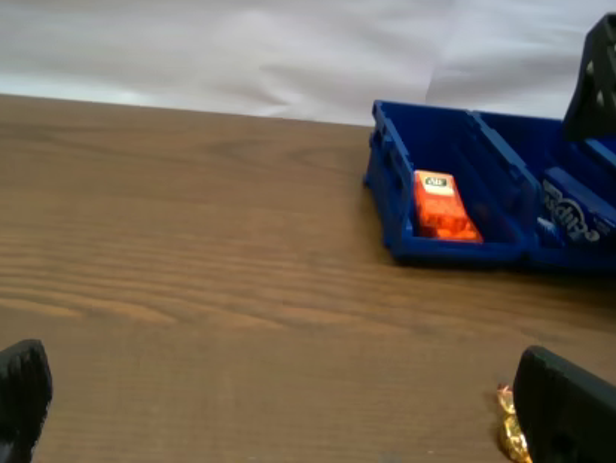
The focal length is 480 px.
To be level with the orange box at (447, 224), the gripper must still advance 277 millimeters.
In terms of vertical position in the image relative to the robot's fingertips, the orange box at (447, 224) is further up.
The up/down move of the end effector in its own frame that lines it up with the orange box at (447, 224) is 120 millimeters down.
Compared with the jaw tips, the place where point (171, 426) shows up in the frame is lower.
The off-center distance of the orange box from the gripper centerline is 124 millimeters right.
